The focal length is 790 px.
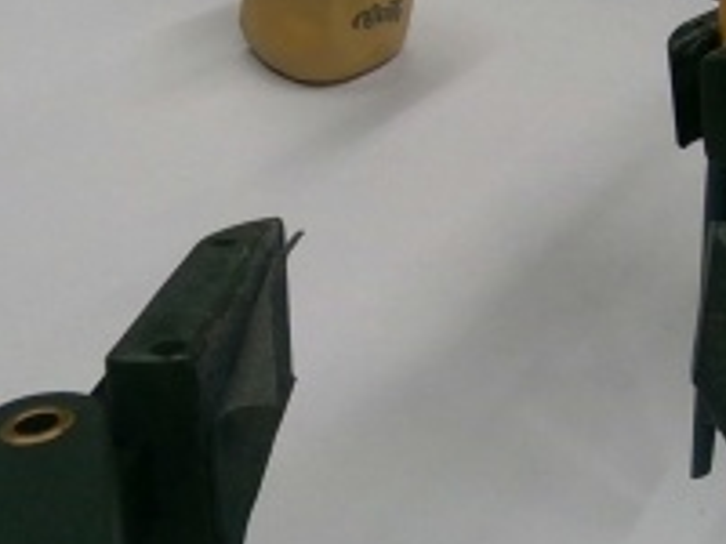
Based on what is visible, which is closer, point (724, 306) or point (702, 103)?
point (724, 306)

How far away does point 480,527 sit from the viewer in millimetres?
224

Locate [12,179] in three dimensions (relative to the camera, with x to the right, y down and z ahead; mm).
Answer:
(-136, -37, 317)

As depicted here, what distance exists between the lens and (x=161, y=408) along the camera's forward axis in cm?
7.6

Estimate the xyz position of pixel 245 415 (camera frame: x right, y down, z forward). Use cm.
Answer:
(-1.3, 1.6, 8.9)

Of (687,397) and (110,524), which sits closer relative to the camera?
(110,524)

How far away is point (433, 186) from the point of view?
0.332m

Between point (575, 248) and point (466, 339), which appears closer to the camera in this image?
point (466, 339)

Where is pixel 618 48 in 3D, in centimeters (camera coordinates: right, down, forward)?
(14.5, -12.7, 43.2)

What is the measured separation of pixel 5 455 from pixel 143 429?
0.012 metres

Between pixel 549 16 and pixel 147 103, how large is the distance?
0.786 ft

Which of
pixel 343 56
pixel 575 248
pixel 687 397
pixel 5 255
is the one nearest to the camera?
pixel 687 397

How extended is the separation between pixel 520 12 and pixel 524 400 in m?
0.281

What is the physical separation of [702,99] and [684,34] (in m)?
0.017

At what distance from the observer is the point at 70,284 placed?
280mm

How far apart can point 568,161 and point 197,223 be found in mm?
166

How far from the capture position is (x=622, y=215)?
328mm

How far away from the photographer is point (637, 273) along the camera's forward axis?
0.304m

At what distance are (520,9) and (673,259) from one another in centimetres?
21.5

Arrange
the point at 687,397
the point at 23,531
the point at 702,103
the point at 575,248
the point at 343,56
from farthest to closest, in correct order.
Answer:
the point at 343,56
the point at 575,248
the point at 687,397
the point at 702,103
the point at 23,531

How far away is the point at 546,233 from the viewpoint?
0.316 m

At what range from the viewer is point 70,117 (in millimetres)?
348

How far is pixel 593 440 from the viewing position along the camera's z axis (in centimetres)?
24.7
